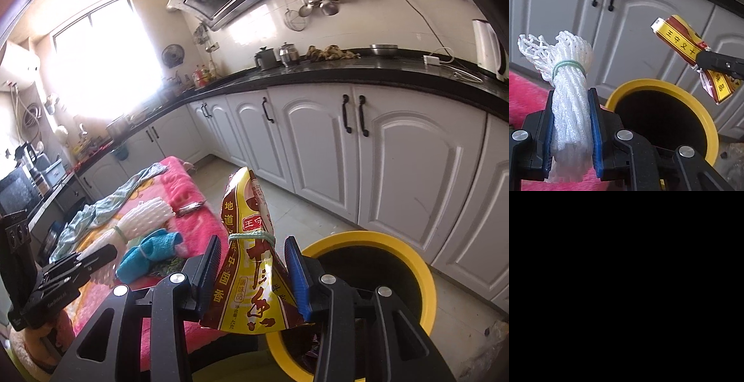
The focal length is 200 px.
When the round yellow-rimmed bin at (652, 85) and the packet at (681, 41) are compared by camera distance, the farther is the round yellow-rimmed bin.
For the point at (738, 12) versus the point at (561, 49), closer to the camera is the point at (561, 49).
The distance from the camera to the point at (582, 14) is 27.9 in.
